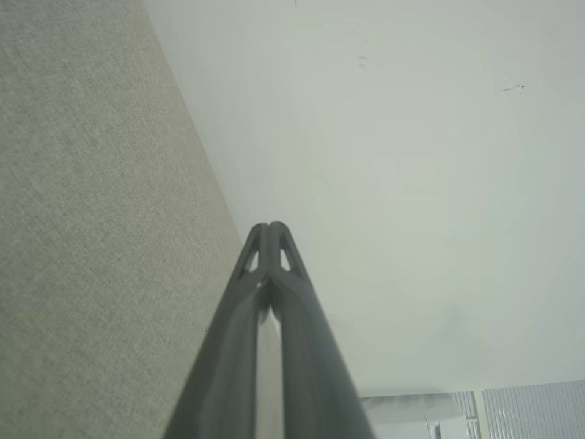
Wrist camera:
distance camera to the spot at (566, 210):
66 cm
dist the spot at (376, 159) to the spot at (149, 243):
48 cm
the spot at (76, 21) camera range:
19 cm
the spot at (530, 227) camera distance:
69 cm
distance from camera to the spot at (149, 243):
23 cm
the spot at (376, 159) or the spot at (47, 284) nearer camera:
the spot at (47, 284)
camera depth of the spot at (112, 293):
19 cm
